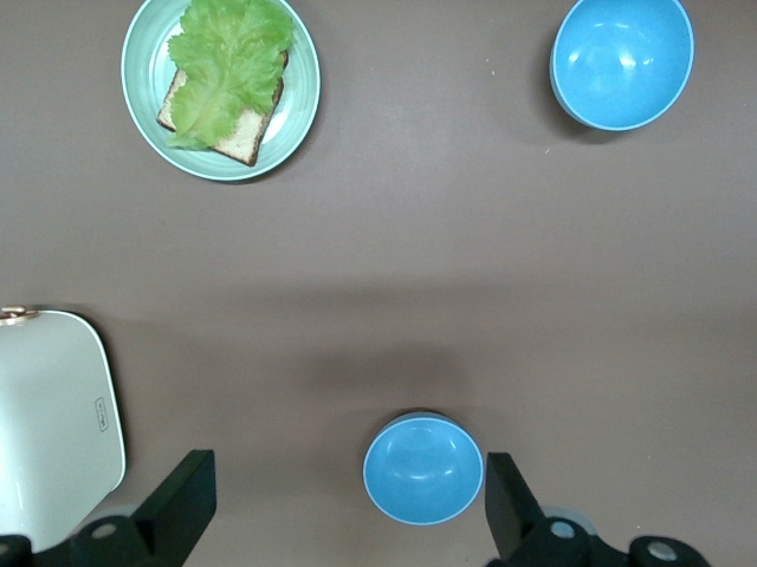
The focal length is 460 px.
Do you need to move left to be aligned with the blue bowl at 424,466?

no

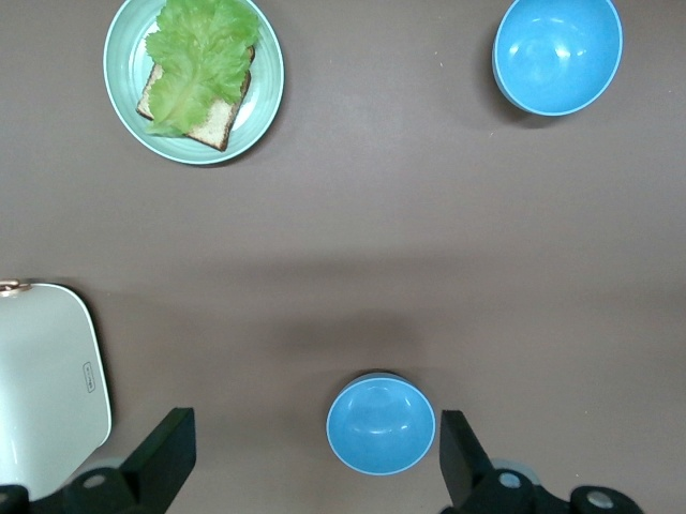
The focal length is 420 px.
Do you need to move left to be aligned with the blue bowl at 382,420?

no

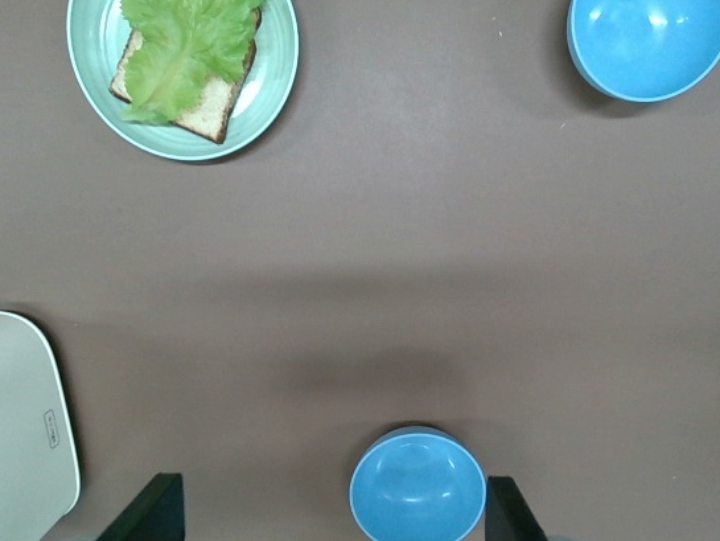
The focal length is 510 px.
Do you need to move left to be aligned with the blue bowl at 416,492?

no

